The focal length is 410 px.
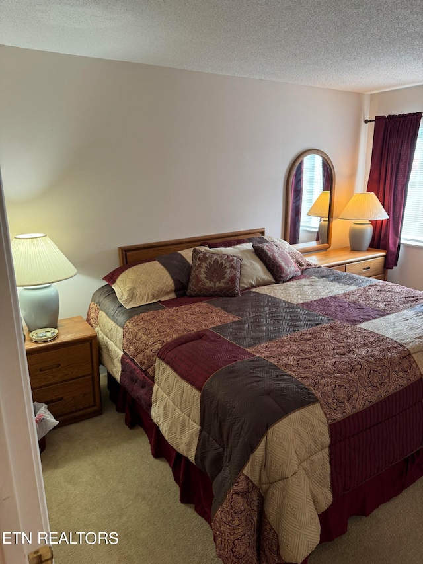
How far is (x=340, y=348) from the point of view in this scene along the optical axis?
2.01 m

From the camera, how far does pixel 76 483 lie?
2104 mm

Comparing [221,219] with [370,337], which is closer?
[370,337]

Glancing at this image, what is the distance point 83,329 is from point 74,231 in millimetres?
744

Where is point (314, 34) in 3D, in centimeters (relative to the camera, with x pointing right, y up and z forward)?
(60, 143, 234)

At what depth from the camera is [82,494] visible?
203 cm

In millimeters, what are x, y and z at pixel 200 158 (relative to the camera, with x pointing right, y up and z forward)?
(-91, 1033, 3393)

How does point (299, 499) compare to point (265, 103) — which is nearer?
point (299, 499)

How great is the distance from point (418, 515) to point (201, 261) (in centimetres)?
190

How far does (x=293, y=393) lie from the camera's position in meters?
1.63

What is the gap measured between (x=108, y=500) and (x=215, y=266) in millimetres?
1580

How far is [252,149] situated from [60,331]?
2.28m

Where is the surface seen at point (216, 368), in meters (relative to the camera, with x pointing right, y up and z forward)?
(0.02, -0.39, 1.85)

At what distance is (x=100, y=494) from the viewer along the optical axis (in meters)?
2.03

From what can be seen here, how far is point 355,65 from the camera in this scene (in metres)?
3.08

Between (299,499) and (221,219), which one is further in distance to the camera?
(221,219)

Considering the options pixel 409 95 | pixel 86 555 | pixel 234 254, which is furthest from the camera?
pixel 409 95

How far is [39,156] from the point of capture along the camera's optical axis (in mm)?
2707

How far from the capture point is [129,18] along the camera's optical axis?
205 centimetres

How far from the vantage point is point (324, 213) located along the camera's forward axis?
431cm

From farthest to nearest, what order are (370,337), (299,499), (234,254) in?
(234,254) > (370,337) > (299,499)

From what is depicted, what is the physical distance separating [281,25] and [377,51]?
36.9 inches

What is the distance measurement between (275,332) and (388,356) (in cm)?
58
